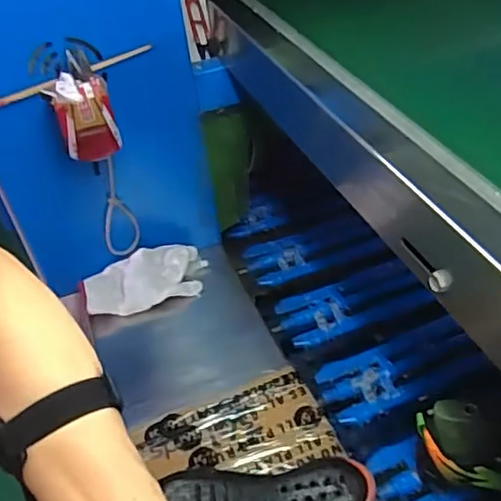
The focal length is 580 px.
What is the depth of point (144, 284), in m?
0.860
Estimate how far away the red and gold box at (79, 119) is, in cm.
70.8
